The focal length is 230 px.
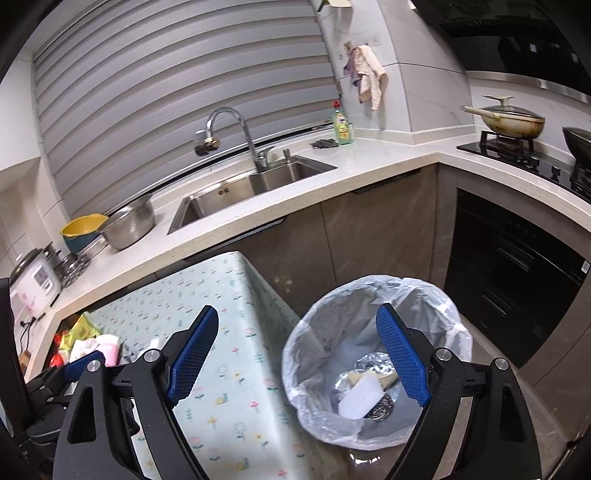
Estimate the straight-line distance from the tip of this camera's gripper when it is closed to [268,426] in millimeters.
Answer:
188

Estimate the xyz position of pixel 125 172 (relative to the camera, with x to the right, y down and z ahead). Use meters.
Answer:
(-0.860, -0.379, 0.866)

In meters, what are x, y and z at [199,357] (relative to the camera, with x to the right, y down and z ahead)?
(-0.043, 0.049, 0.087)

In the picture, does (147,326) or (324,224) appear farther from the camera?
(324,224)

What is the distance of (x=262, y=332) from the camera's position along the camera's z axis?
347 mm

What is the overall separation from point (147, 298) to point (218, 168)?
2.392 ft

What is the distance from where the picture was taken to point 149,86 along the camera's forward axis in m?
0.71

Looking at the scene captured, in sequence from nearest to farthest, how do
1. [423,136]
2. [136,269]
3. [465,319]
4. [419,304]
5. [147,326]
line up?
[419,304] < [147,326] < [136,269] < [423,136] < [465,319]

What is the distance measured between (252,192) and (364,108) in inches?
27.37

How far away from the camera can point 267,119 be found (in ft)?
3.33

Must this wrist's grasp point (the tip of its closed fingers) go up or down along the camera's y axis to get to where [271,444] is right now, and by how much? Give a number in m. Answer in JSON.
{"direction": "down", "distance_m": 0.181}

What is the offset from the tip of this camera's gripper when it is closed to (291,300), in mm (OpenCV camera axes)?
(-20, 137, 628)

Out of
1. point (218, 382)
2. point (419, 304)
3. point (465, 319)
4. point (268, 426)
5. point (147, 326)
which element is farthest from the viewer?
point (465, 319)

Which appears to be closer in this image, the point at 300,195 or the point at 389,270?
the point at 300,195

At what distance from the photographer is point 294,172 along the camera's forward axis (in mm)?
985

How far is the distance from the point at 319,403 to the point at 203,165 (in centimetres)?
109.7

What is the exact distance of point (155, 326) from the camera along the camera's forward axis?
39.4 cm

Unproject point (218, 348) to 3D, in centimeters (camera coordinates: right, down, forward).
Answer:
(-12.3, 15.7, 31.9)

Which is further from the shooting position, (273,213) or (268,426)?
(273,213)

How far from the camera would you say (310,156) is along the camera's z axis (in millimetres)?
949

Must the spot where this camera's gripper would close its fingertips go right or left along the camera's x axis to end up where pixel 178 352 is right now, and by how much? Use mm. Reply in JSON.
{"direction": "left", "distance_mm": 47}

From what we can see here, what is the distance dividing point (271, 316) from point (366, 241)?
16.37 inches

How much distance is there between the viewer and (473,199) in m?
0.61

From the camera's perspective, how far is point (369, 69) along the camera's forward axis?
715mm

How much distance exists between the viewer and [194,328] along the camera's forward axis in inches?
3.58

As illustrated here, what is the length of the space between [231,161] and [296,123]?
0.39m

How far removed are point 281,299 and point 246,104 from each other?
0.92 m
